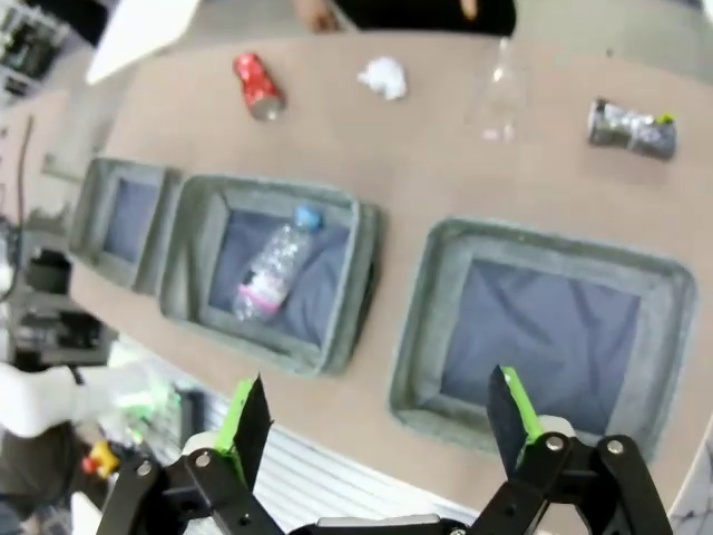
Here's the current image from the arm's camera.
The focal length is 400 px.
Q1. Would you say the dark blue can located at (632, 125) or the point at (508, 425) is farther from the camera?
A1. dark blue can located at (632, 125)

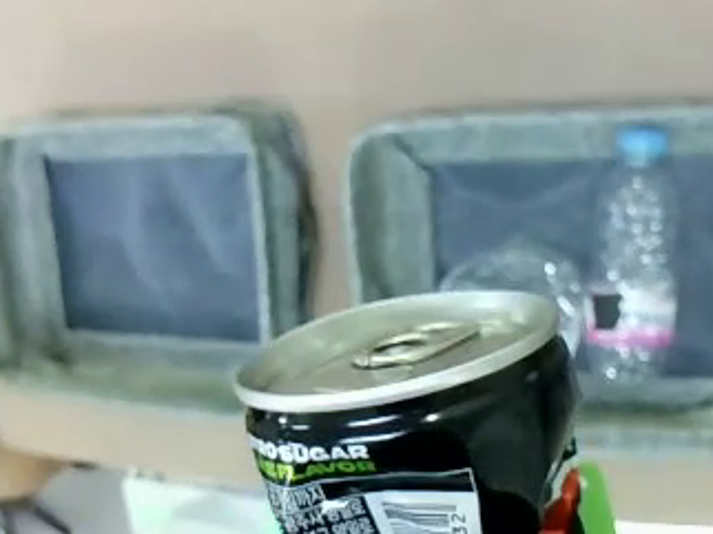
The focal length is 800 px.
Q2. Would you say the dark blue can located at (410, 428) or the point at (667, 411) is farther from the camera?
A2. point at (667, 411)

